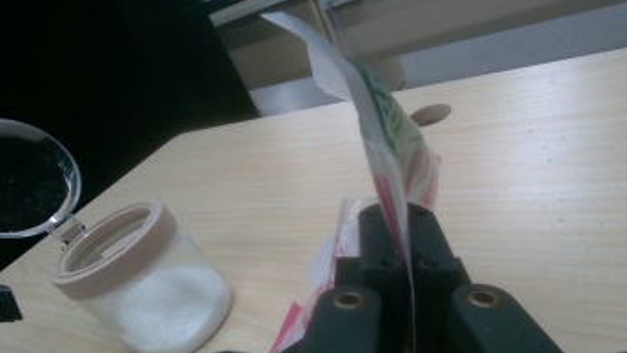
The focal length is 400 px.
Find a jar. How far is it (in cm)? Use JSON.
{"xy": [135, 272], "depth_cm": 23.8}
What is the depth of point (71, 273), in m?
0.232
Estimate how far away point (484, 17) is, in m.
1.481
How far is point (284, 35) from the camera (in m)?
1.808
